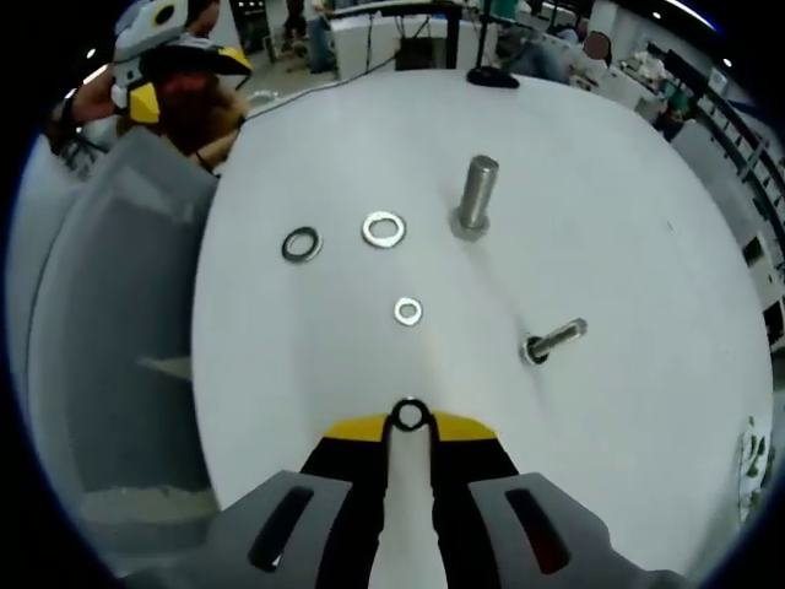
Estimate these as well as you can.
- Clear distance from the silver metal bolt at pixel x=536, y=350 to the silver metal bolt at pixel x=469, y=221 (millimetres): 85
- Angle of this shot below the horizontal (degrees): 65
